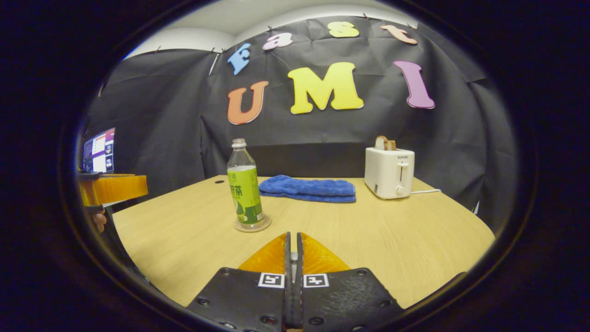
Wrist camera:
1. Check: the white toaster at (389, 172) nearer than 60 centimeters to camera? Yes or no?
yes
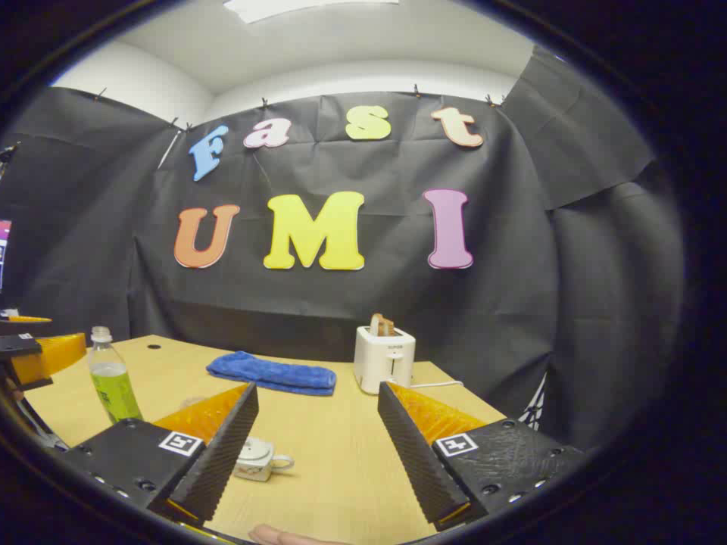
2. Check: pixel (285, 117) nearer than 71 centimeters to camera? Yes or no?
no
